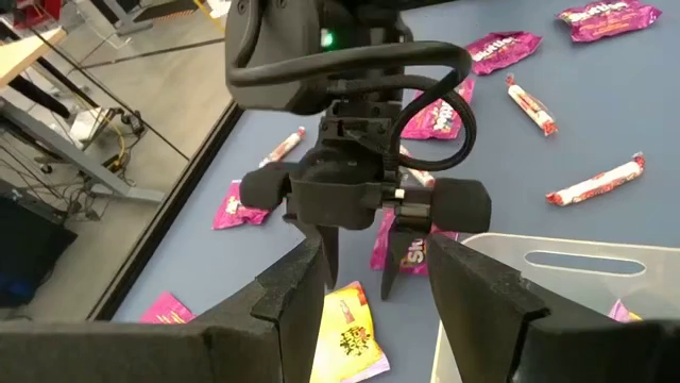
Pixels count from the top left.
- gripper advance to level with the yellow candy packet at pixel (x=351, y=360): 0.106 m
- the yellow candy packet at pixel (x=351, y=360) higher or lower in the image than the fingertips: lower
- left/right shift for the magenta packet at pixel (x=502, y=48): right: 0.182 m
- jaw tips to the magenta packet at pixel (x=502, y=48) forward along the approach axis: 0.354 m
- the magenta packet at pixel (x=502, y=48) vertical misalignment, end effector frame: up: 0.081 m
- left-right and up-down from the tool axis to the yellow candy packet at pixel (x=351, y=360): left: 0.004 m and down: 0.151 m
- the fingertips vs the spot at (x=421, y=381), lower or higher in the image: higher
